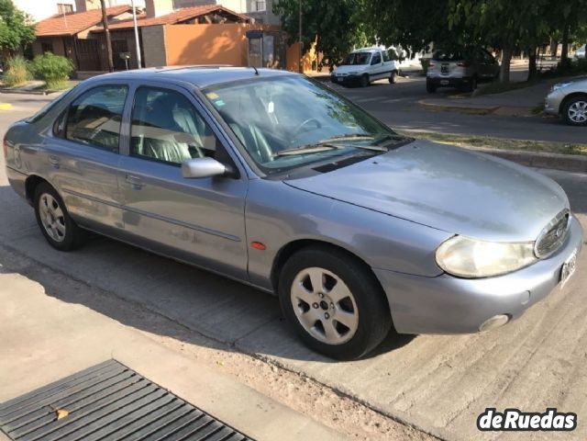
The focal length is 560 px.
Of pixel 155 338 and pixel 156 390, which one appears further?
pixel 155 338

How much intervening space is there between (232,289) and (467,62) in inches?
786

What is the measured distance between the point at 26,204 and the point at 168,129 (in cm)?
373

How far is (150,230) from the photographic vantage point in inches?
160

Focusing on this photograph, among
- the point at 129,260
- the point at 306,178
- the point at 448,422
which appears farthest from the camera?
the point at 129,260

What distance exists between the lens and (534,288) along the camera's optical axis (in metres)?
2.85

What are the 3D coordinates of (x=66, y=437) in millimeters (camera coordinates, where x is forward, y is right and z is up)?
(2637, -1077, -1029)

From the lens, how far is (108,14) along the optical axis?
38406 mm

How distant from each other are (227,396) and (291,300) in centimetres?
68

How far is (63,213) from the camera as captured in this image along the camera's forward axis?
493cm

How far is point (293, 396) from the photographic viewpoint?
2.96 metres

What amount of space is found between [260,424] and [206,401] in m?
0.35

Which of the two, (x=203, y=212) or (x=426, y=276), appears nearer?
(x=426, y=276)

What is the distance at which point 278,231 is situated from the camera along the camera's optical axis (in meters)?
3.23

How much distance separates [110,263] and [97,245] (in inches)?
19.6

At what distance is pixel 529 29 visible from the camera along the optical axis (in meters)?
14.6

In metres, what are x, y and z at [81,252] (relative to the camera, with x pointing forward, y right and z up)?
(5.14, -1.97, -0.29)

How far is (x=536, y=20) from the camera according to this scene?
46.5 ft

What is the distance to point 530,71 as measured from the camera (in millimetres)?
21953

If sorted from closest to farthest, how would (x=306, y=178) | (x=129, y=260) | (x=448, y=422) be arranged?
(x=448, y=422), (x=306, y=178), (x=129, y=260)

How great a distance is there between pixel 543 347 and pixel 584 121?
10.4 meters

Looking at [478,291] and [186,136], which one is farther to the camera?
[186,136]

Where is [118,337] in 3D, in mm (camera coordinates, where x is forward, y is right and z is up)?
(3510, -1103, -738)
